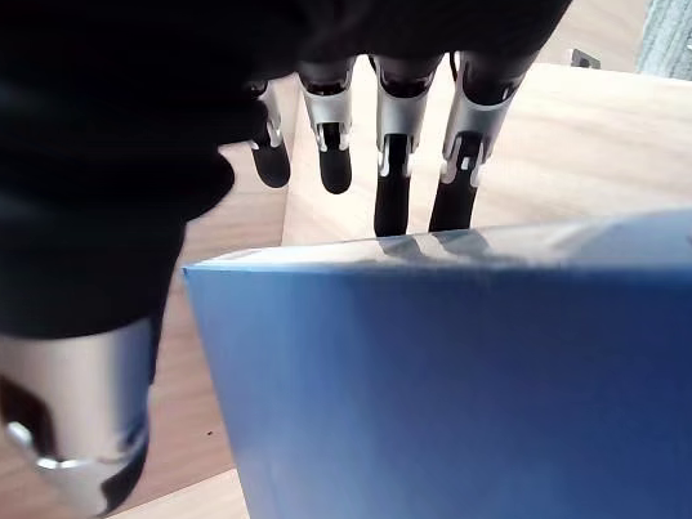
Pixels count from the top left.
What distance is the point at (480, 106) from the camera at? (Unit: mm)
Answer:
Roughly 122 mm.
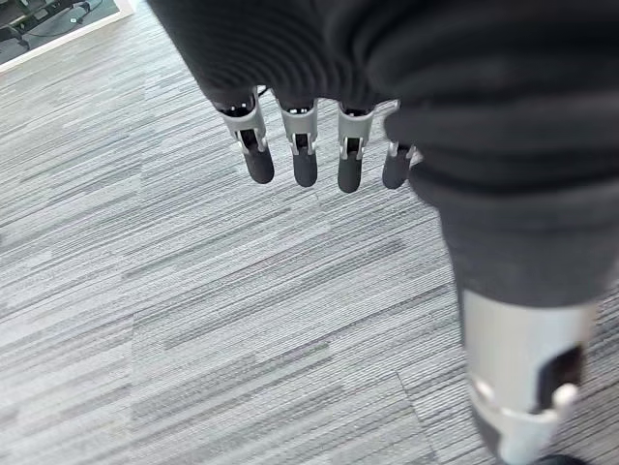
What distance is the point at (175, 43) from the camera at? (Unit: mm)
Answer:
Roughly 71 mm.
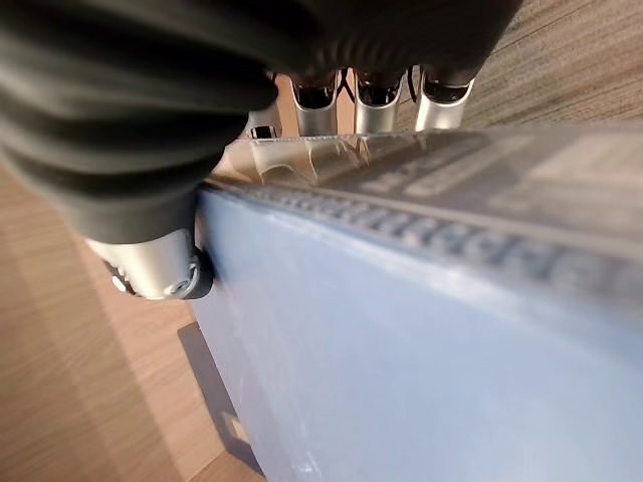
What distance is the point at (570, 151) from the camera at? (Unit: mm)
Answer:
Roughly 69 mm.
